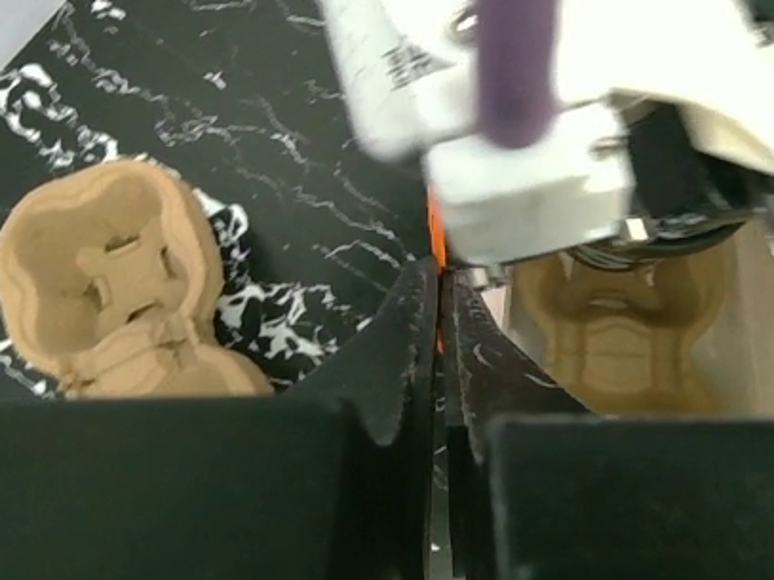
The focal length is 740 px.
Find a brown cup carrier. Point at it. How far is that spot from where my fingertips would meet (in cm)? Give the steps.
Where the fingertips would meet: pixel (445, 287), depth ~ 14.9 cm
Brown cup carrier: pixel (107, 280), depth ~ 41.9 cm
Ahead = object depth - fingertip depth = 41.9 - 14.9 = 27.0 cm
Right of the fingertips ~ -19.6 cm
Down from the fingertips ~ 3.1 cm
Straight-line distance = sqrt(ahead**2 + right**2 + down**2) = sqrt(27.0**2 + (-19.6)**2 + 3.1**2) = 33.5 cm
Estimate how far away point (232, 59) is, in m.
0.49
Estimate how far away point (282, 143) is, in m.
0.47
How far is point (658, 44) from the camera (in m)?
0.09
